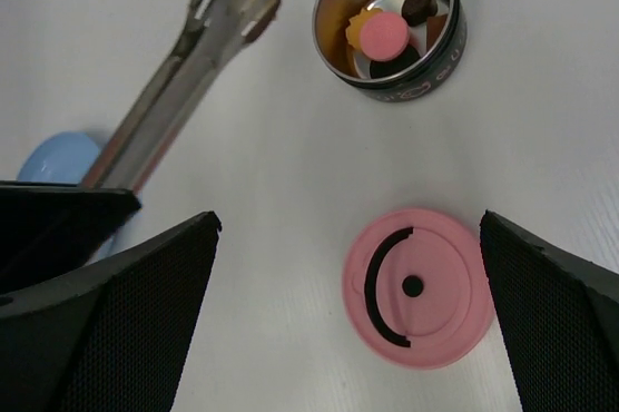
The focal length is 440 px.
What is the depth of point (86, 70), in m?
0.584
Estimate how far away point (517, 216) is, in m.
0.331
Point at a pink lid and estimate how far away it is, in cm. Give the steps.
Pixel: (414, 282)
Endpoints: (398, 212), (433, 367)
Apparent size = sqrt((433 - 398)^2 + (367 - 212)^2) = 159 px
Actual size ≈ 11.9 cm
Depth = focal length * actual size / apparent size = 440 * 11.9 / 159 = 32.9 cm
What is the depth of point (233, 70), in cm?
47.3
